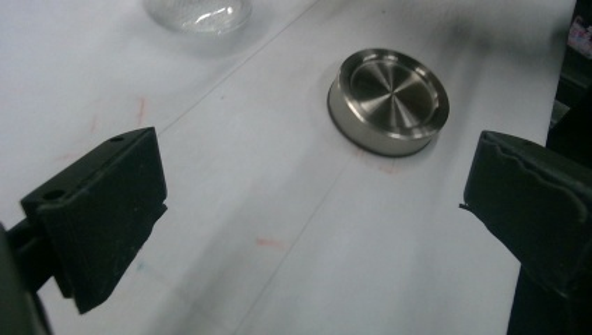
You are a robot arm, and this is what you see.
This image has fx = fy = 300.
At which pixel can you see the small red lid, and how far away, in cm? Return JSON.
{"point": null, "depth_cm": null}
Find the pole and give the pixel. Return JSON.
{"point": null}
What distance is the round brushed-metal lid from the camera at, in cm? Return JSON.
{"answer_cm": 18.5}
